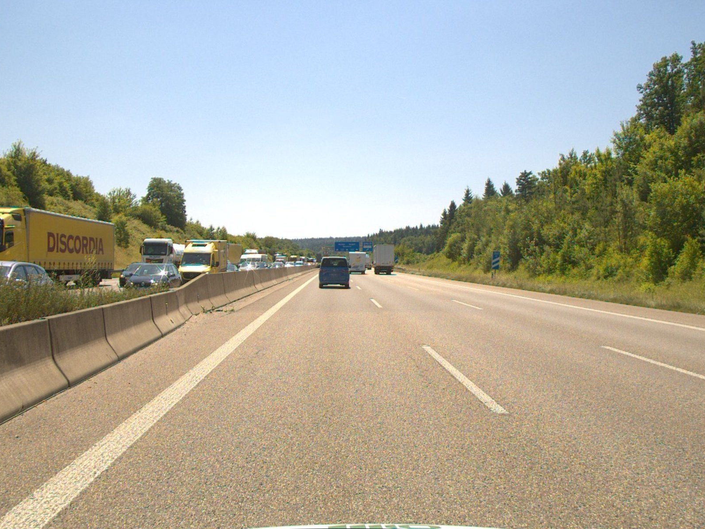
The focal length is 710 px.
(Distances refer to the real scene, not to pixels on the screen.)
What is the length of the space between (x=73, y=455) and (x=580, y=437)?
4.27 meters

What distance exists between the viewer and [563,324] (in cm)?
1788

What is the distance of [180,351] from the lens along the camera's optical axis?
11930mm

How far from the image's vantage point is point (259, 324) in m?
17.3

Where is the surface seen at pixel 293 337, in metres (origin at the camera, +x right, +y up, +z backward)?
(-1.18, -1.40, -14.28)

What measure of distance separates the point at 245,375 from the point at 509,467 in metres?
4.97

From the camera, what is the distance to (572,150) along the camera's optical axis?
7140cm

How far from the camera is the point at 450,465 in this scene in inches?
212

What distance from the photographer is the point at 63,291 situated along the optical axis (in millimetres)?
9796

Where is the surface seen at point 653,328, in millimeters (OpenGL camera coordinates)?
(7134, -1439, -16937)

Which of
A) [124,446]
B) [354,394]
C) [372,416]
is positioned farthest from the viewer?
[354,394]

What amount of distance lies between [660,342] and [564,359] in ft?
12.2

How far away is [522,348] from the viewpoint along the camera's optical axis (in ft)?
42.6

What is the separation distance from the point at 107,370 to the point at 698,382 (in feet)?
25.7

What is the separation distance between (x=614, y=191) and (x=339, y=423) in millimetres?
49270

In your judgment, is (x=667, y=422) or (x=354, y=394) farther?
(x=354, y=394)

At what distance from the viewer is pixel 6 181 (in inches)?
3071

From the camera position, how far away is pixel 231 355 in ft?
37.7

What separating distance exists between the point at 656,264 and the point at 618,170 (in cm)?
1990

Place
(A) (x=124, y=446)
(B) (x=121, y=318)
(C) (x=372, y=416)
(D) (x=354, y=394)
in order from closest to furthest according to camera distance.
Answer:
(A) (x=124, y=446)
(C) (x=372, y=416)
(D) (x=354, y=394)
(B) (x=121, y=318)

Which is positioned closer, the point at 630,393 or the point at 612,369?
the point at 630,393

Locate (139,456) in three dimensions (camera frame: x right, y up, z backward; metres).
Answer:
(-1.67, -1.43, -5.55)

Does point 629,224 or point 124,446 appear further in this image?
point 629,224
